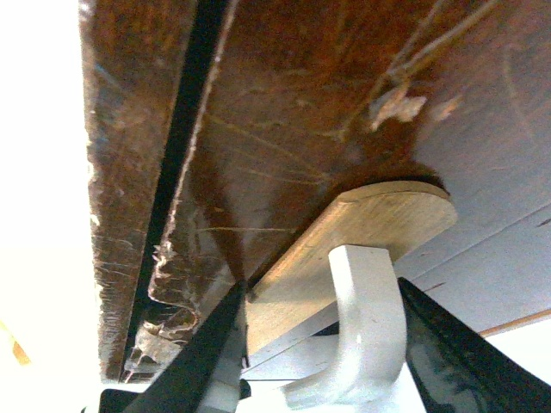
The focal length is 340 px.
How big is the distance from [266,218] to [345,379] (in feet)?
0.125

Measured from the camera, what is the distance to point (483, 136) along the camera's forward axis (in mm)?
60

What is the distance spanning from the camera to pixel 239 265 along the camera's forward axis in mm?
91

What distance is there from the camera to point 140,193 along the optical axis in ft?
0.212

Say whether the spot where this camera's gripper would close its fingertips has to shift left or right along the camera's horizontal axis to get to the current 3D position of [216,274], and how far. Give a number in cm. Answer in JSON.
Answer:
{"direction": "left", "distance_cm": 2.4}

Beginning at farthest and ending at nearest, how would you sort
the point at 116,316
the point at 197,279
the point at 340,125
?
1. the point at 116,316
2. the point at 197,279
3. the point at 340,125

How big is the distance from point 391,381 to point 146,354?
14.1 cm

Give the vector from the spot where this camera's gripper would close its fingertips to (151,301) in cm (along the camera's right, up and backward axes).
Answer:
(-5.2, -1.0, -2.0)

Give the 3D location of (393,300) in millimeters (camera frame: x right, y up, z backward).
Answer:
(25, -20, -74)

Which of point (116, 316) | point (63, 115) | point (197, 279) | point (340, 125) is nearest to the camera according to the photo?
point (340, 125)

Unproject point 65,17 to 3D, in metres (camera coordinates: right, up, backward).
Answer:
(-0.039, 0.036, -0.063)

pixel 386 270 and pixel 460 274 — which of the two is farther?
pixel 460 274

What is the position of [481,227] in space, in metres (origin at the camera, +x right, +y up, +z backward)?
(0.052, -0.004, -0.086)

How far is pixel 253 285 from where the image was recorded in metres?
0.105

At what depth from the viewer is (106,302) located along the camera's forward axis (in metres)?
0.111

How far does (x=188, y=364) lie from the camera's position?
0.227 feet

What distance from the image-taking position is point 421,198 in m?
0.065

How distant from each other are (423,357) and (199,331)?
0.055m

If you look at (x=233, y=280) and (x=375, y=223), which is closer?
(x=375, y=223)

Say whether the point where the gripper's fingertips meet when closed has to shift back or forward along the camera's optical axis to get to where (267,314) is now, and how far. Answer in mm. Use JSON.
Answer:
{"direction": "forward", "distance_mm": 22}

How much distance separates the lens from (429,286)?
127 millimetres

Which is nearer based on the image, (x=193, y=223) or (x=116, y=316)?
(x=193, y=223)

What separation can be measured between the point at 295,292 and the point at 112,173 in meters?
0.064

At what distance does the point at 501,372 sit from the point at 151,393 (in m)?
0.064

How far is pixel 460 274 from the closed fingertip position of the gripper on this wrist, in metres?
0.058

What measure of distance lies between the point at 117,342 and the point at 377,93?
15.7 cm

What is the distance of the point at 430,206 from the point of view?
0.221 ft
